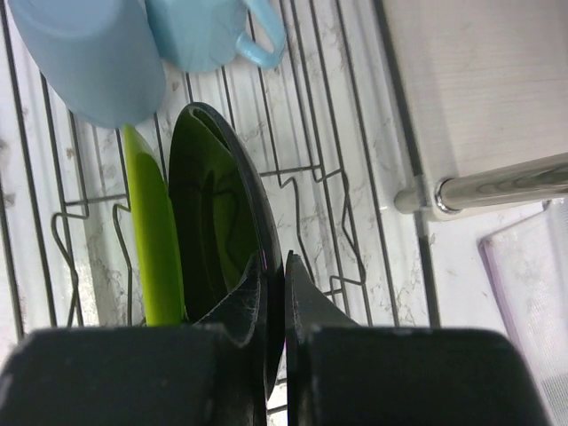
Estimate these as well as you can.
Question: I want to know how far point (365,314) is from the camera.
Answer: roughly 32.6cm

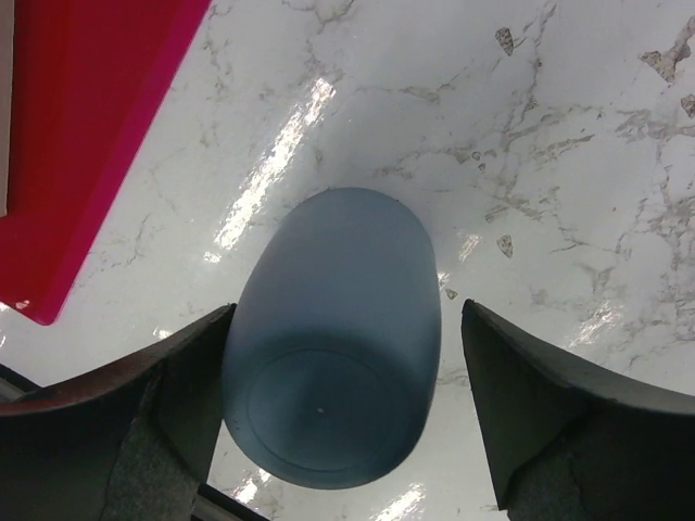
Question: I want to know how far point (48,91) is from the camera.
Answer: roughly 18.5cm

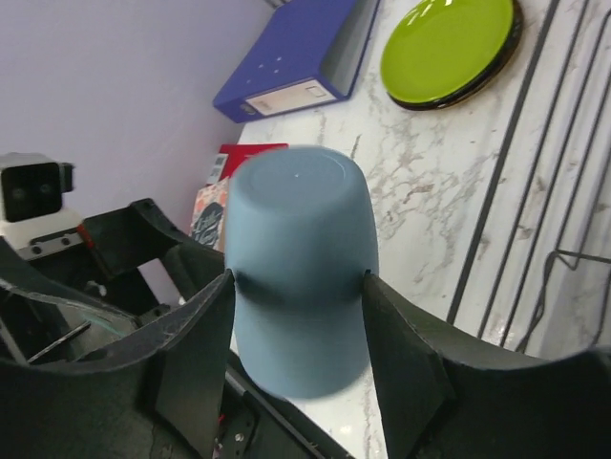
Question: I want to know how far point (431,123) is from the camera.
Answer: roughly 44.5cm

